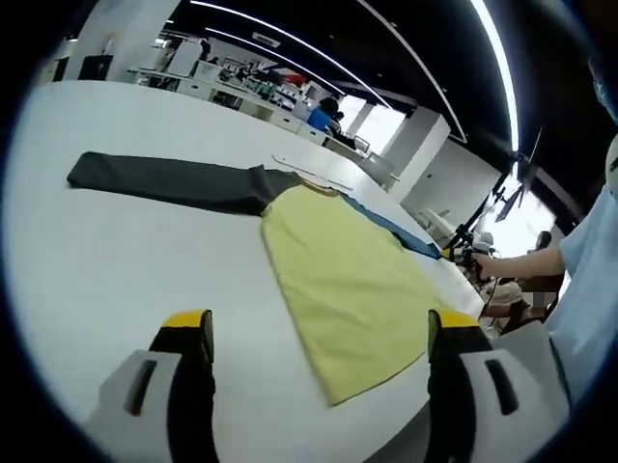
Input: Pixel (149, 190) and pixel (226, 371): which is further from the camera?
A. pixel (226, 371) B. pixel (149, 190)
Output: B
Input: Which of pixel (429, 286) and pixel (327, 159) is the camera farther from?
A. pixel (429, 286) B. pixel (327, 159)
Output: B
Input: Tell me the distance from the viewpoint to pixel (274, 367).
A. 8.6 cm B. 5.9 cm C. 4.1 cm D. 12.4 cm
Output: D
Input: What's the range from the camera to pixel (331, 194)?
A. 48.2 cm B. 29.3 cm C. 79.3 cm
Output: A
